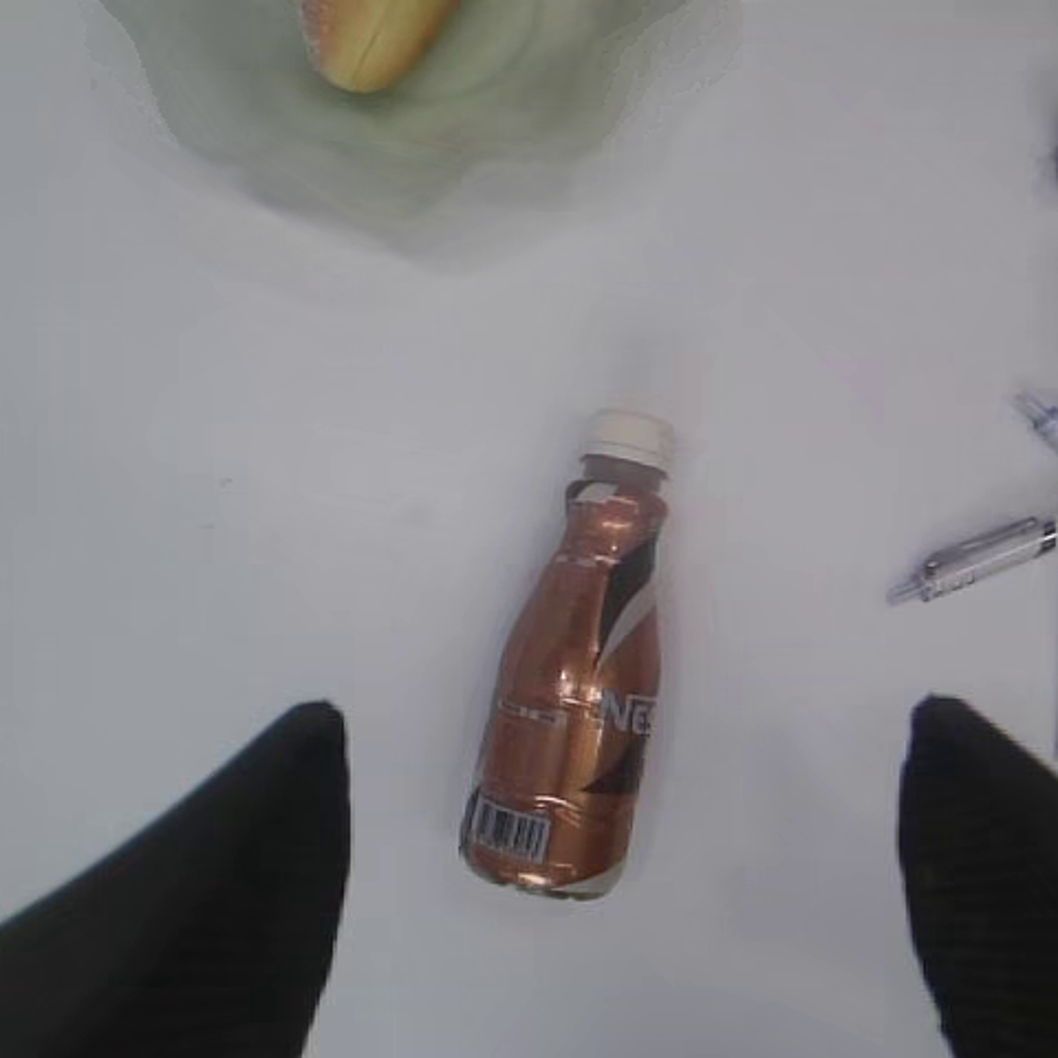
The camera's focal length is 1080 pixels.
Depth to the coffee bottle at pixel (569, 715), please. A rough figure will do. 36 centimeters
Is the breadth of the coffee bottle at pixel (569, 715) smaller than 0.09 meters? yes
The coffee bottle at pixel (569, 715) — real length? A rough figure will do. 17 centimeters
